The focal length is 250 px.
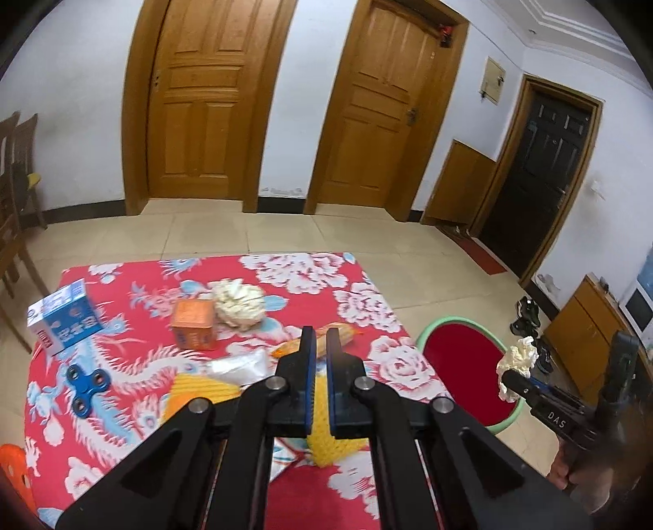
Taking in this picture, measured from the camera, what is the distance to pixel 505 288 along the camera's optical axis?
1731 mm

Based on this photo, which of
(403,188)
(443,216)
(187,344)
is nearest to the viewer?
(187,344)

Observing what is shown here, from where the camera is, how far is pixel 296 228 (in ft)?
5.458

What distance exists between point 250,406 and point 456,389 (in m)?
0.621

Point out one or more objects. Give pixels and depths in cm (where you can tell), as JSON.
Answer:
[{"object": "yellow foam net", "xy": [325, 444]}, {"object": "crumpled paper ball", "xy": [241, 304], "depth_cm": 28.1}, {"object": "orange box", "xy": [194, 324], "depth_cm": 24.1}, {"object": "red flowered table", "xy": [318, 277], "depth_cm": 42.2}, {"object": "blue milk carton", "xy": [65, 322]}, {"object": "bin", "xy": [465, 359], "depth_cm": 47.1}]

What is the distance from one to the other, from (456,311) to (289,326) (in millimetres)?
1319

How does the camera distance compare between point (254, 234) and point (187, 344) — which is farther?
point (254, 234)

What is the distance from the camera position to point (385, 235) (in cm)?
188.7

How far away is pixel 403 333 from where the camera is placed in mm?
358

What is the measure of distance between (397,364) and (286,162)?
154.6 cm

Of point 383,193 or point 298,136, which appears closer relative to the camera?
point 298,136

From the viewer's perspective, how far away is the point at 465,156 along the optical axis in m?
1.870

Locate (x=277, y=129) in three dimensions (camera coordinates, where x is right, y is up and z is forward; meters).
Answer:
(-0.290, 0.886, 1.385)

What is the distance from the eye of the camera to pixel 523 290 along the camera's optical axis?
180.0 cm

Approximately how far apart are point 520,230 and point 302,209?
2.144 metres

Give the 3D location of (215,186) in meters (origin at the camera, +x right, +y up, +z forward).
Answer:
(-0.810, 0.629, 1.687)

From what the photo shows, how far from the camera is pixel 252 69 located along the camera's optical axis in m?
1.198

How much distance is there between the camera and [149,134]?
1.284m
